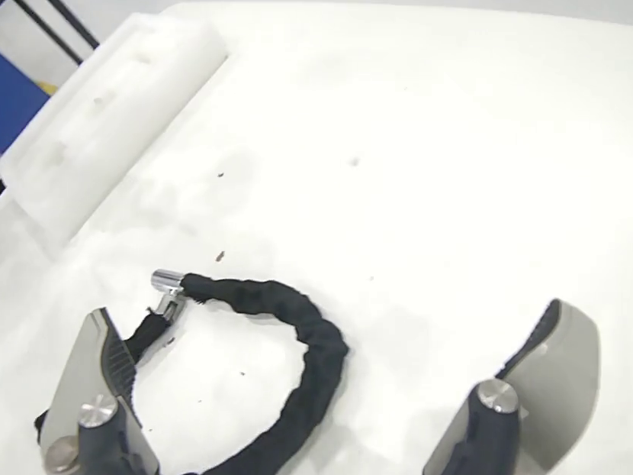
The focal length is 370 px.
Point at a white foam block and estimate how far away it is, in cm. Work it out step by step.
Position in the image: (116, 116)
Edges: (25, 211), (190, 20)
Size in pixels = √((190 − 25)² + (211 − 20)²) = 252 px
Real size ≈ 29.4 cm
Depth = focal length × real size / size in pixels = 370 × 29.4 / 252 = 43.2 cm
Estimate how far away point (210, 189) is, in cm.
35.6
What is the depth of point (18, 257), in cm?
45.1
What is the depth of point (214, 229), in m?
0.331
